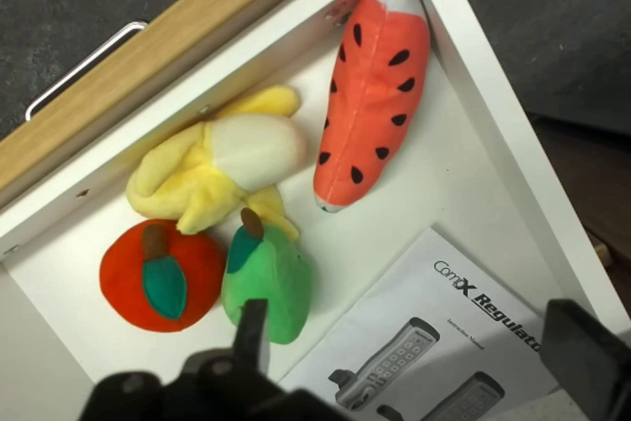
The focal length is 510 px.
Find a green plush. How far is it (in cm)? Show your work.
Location: (267, 275)
Edge pixels: (227, 264), (311, 292)
Span in pixels = √((311 − 227)² + (292 − 264)²) = 89 px
True span ≈ 6.0 cm
Depth = focal length × true span / span in pixels = 510 × 6.0 / 89 = 34.4 cm
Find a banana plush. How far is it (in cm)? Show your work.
Location: (215, 169)
Edge pixels: (145, 155), (301, 163)
Span in pixels = √((301 − 145)² + (163 − 155)²) = 156 px
True span ≈ 9.2 cm
Depth = focal length × true span / span in pixels = 510 × 9.2 / 156 = 30.1 cm
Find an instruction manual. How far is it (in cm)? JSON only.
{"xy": [425, 363], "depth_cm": 38.5}
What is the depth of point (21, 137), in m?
0.244
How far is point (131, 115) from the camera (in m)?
0.261
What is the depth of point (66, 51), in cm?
109.5
